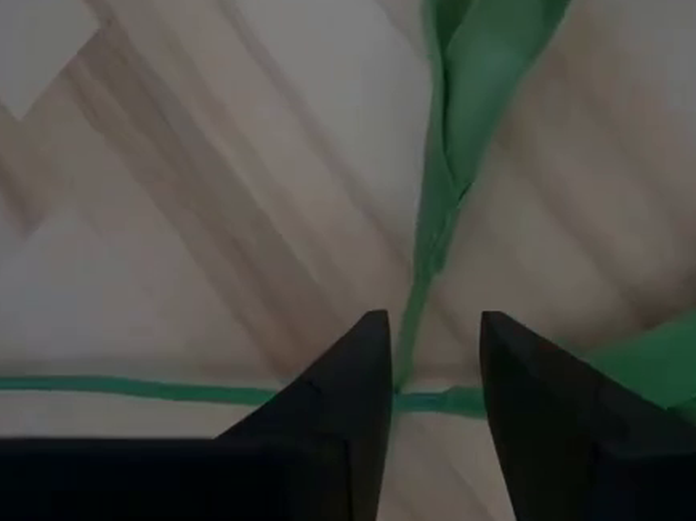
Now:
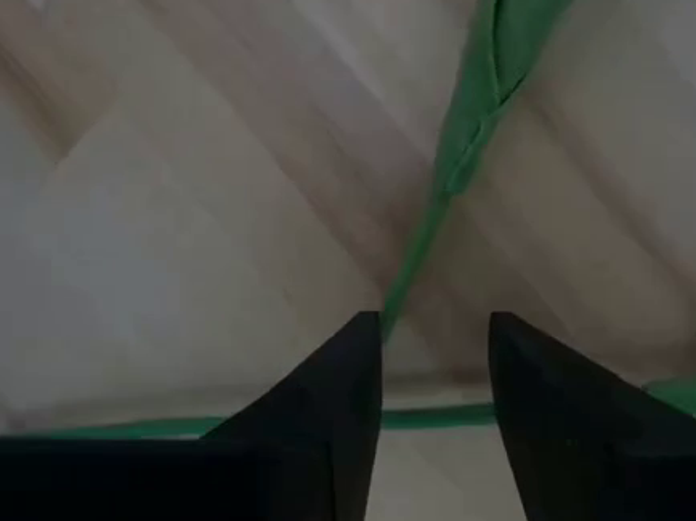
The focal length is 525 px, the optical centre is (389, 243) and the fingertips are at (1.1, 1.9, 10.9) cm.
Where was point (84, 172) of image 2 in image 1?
[42, 246]
